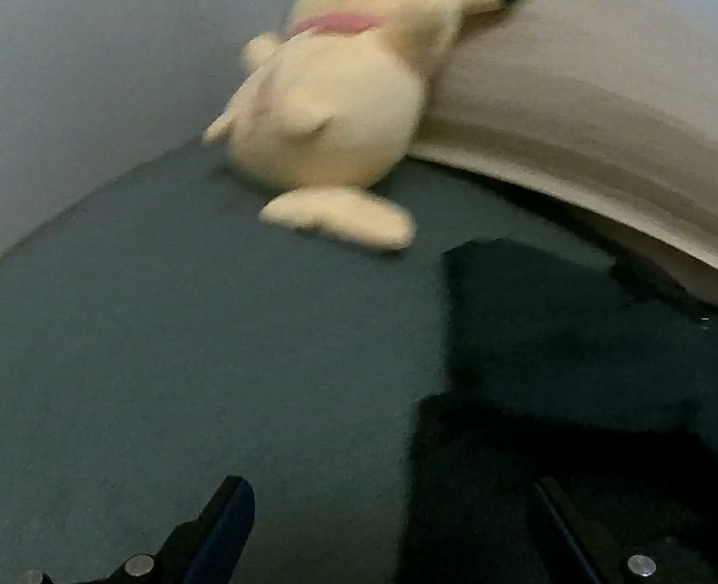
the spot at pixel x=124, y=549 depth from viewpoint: 15.0 centimetres
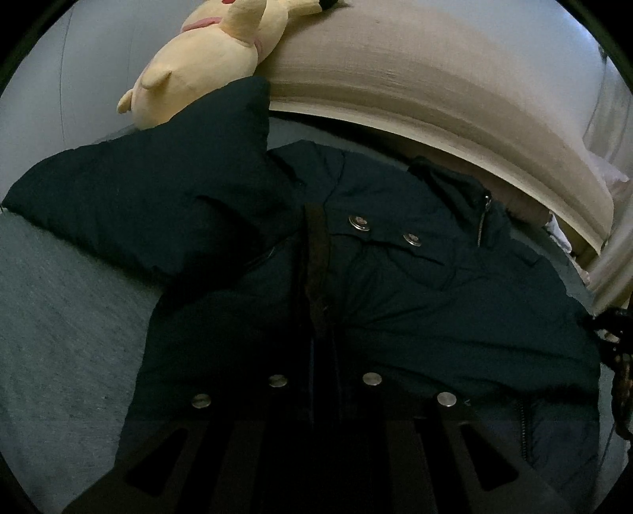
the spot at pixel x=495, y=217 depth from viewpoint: 24.1 centimetres
